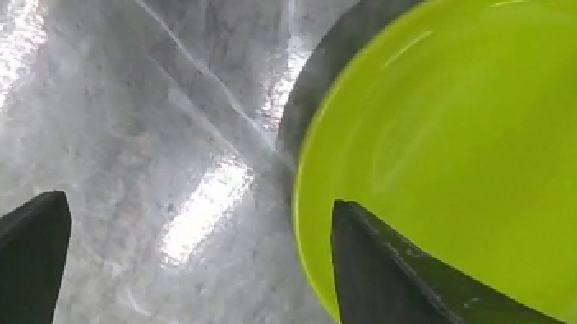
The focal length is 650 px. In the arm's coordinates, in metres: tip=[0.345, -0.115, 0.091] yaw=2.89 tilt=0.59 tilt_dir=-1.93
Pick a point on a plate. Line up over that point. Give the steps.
Plate: at (520, 124)
Where the gripper would land: (193, 121)
Error right in the picture ≈ 0.117 m
Error up in the picture ≈ -0.002 m
Picture right, in the arm's axes = (cos(yaw), sin(yaw)) = (cos(2.89), sin(2.89)) = (-0.969, 0.249)
Picture up, in the arm's axes = (-sin(yaw), cos(yaw)) = (-0.249, -0.969)
Move = error right × picture right + error up × picture up = 0.117 × (-0.969, 0.249) + (-0.002) × (-0.249, -0.969) = (-0.113, 0.031) m
New position = tip + move = (0.345, -0.115) + (-0.113, 0.031) = (0.232, -0.084) m
Length of the move = √((-0.113)² + 0.031²) = 0.117 m
Lined up already (within 0.02 m)? 0.117 ≥ 0.02, so no
